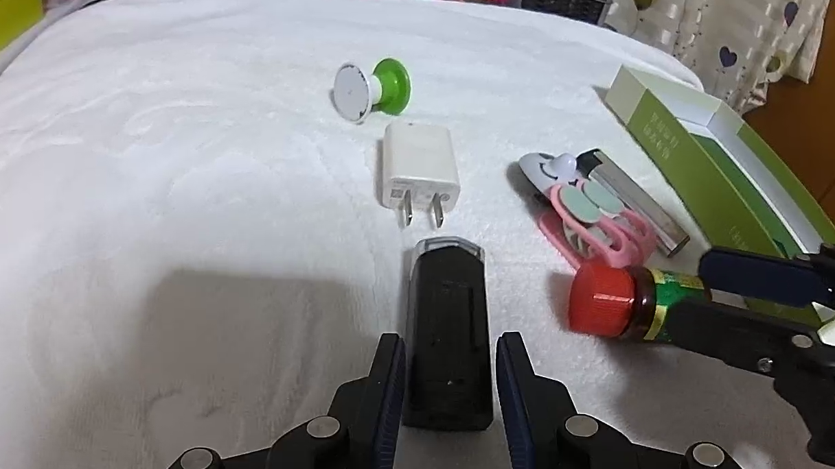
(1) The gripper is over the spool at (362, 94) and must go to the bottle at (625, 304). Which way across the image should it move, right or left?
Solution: right
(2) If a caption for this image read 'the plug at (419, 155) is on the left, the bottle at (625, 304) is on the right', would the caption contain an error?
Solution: no
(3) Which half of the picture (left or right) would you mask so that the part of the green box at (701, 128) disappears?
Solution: right
